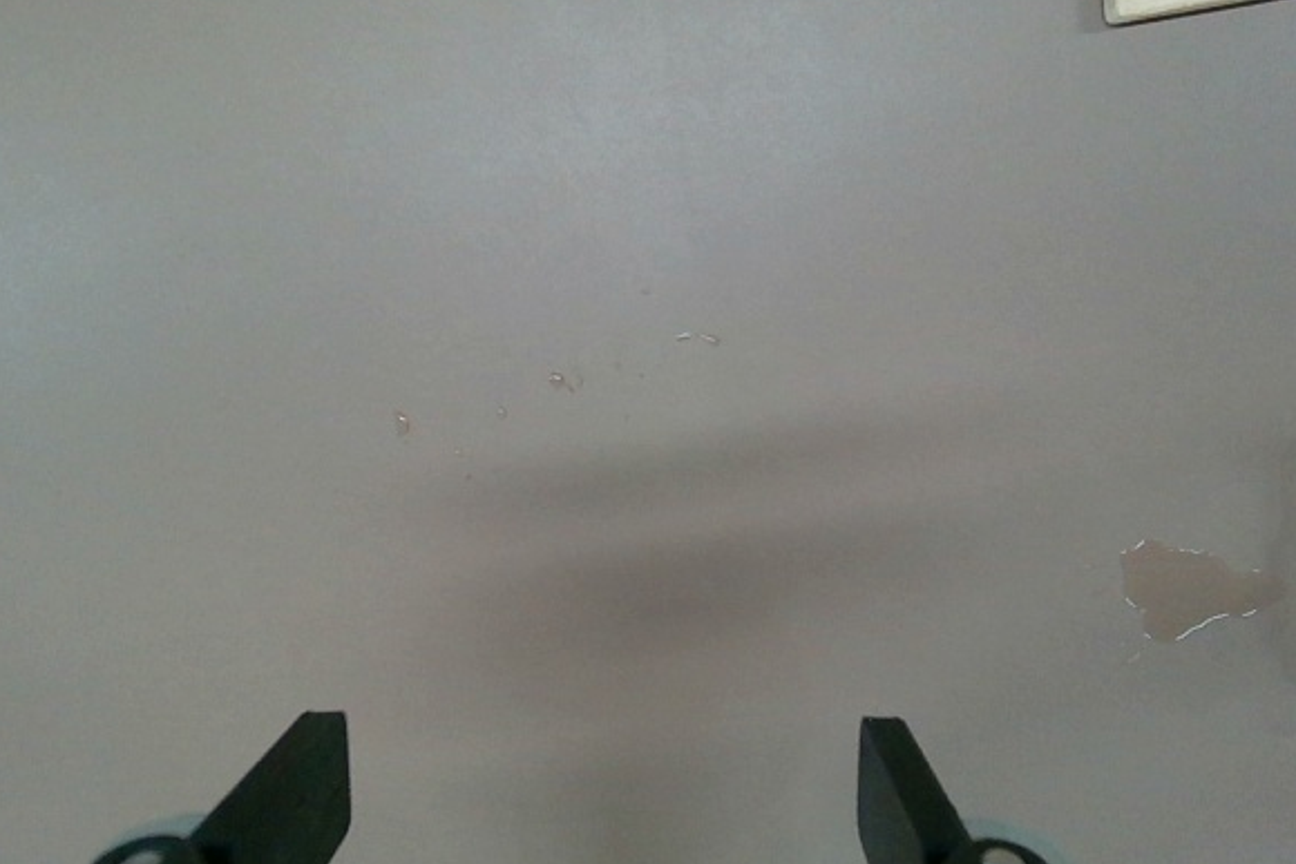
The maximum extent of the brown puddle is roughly 8.5 centimeters.
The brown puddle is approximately 5.3 centimeters in width.
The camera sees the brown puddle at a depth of 55.0 centimeters.
